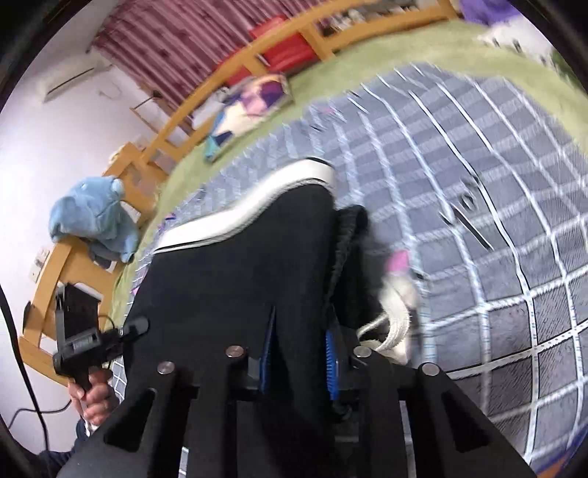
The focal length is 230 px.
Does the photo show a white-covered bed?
nope

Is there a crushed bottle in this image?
nope

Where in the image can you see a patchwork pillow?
[250, 107]

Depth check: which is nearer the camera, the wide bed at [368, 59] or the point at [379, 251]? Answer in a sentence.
The nearer to the camera, of the wide bed at [368, 59] and the point at [379, 251], is the point at [379, 251].

